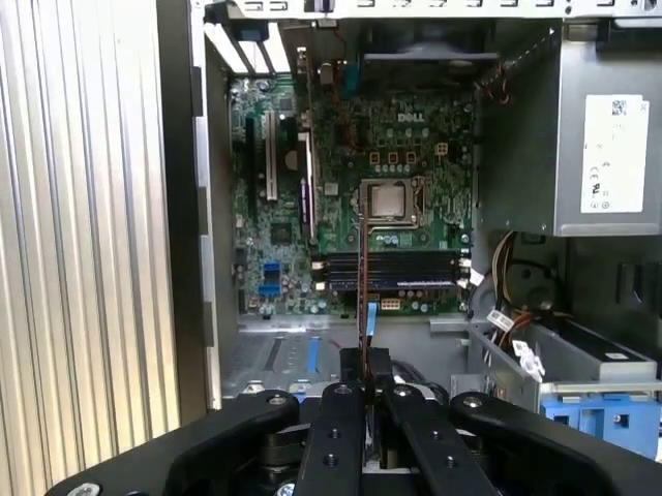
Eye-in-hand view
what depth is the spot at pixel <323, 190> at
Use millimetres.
It's about 420 millimetres away.
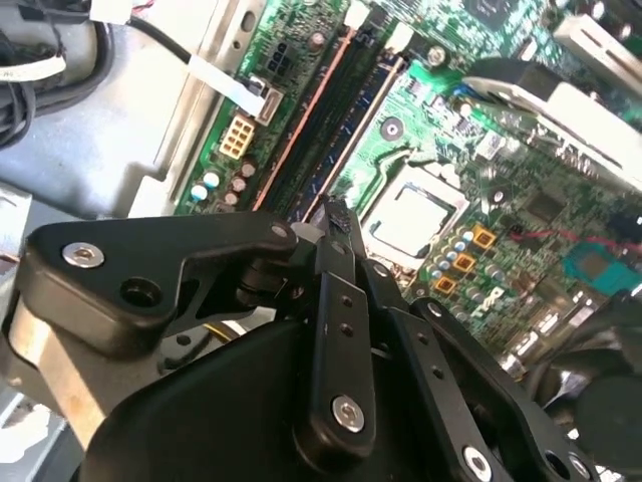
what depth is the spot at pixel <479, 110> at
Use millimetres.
It's about 199 millimetres away.
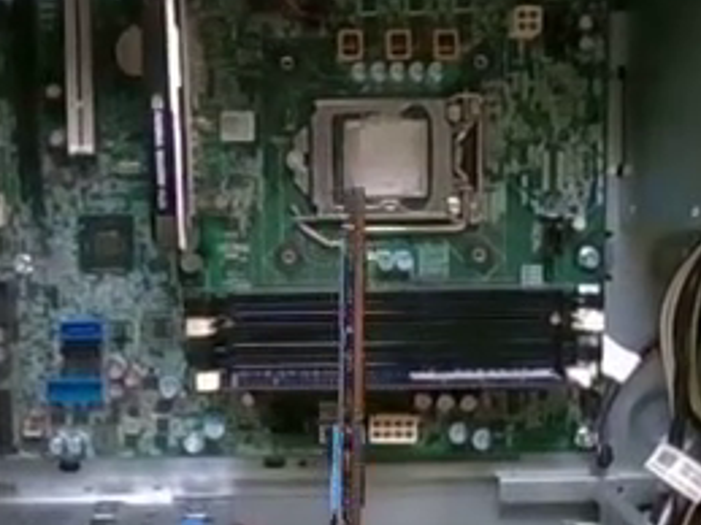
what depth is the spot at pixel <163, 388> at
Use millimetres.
It's about 416 millimetres away.
